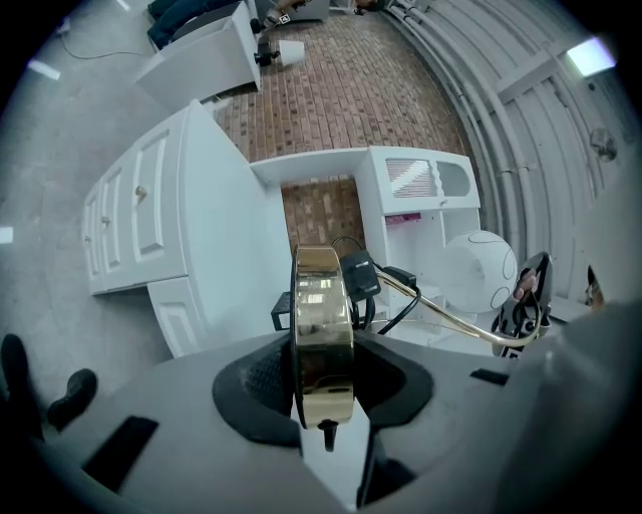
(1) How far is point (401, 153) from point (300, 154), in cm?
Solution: Around 45.1 centimetres, point to point.
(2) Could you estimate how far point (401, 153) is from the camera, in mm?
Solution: The camera is 558 millimetres from point (401, 153).
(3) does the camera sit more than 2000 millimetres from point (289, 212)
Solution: No.
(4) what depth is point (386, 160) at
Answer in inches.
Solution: Roughly 22.3 inches.
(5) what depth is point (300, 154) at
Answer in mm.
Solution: Somewhere near 553 millimetres.
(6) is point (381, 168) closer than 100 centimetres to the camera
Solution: Yes.
